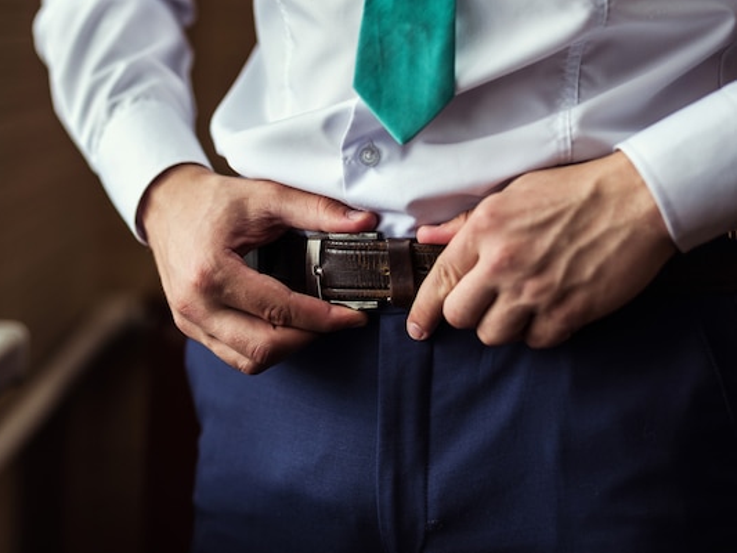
Between the belt loop and the point at (174, 6), which is at greater depth? -> the point at (174, 6)
Estimate how far from the lens the belt strap located at (350, 267) is. Roughly is fine. Don't use digits. -> thirty-five inches
Depth estimate for the belt buckle, please. Roughly is fine. Don't use digits. -> thirty-five inches
